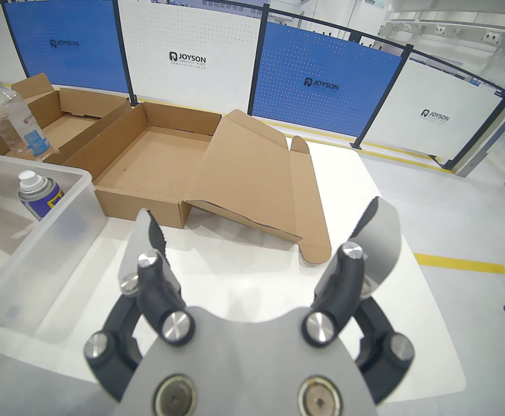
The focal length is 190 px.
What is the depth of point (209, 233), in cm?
32.3
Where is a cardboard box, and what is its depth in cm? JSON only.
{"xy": [163, 159], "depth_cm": 43.2}
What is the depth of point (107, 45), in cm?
193.8
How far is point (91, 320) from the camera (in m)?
0.214
